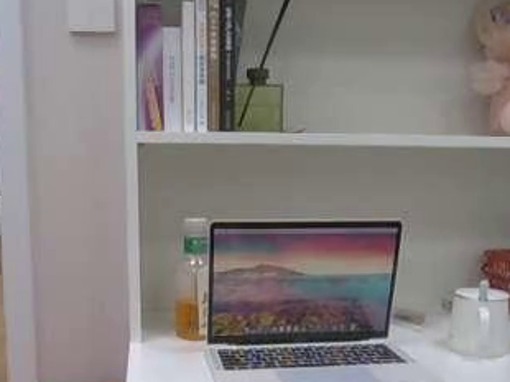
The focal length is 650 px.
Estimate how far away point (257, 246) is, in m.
0.979
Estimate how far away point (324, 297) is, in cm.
102.6
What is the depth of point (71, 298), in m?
1.300
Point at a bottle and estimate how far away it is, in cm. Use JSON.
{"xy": [191, 298], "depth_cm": 108.6}
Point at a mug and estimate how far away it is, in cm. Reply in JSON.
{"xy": [479, 331], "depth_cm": 100.4}
